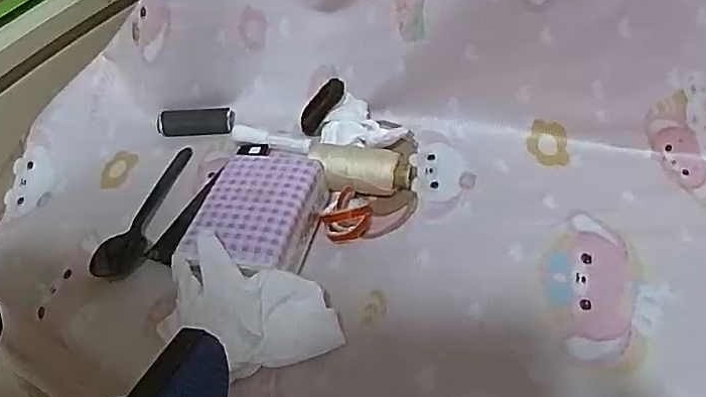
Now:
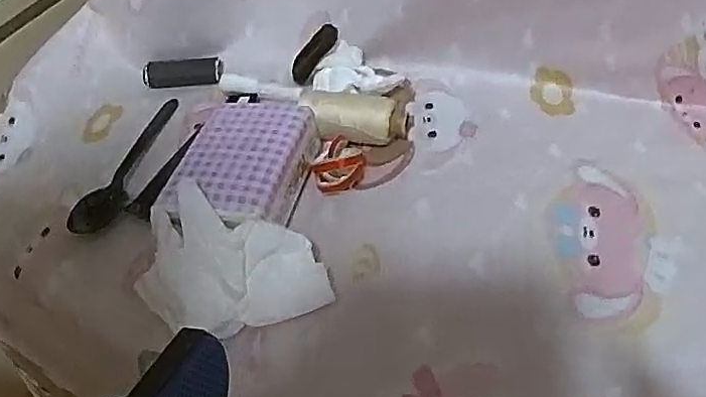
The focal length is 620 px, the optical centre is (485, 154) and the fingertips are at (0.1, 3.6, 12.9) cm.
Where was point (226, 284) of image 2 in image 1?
[244, 329]
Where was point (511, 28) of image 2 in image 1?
[507, 84]
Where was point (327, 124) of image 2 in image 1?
[335, 176]
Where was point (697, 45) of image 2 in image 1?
[685, 99]
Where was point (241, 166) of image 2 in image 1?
[256, 218]
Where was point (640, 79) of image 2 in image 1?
[630, 132]
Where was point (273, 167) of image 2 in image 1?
[286, 219]
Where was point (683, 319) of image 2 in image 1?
[668, 360]
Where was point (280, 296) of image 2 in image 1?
[294, 340]
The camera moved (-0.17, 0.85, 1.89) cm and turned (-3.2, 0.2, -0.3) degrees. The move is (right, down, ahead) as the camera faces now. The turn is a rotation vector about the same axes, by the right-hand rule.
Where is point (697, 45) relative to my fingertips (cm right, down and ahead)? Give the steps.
Match in image 1: (685, 99)
Lens distortion: too large to triangulate
Estimated depth ≈ 30.4 cm
Right of the camera ≈ 10.9 cm
Down from the camera ≈ -5.6 cm
From the fingertips = (right, down, depth) - fingertips = (10.9, -5.6, 30.4) - (0.1, 3.6, 12.9) = (10.8, -9.2, 17.5) cm
Is that point where the fingertips would close? no
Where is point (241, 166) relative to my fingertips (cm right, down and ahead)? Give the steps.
Match in image 1: (256, 218)
Lens distortion: too large to triangulate
Estimated depth ≈ 24.5 cm
Right of the camera ≈ -10.2 cm
Down from the camera ≈ 0.5 cm
From the fingertips = (right, down, depth) - fingertips = (-10.2, 0.5, 24.5) - (0.1, 3.6, 12.9) = (-10.3, -3.1, 11.6) cm
Is that point where the fingertips would close? no
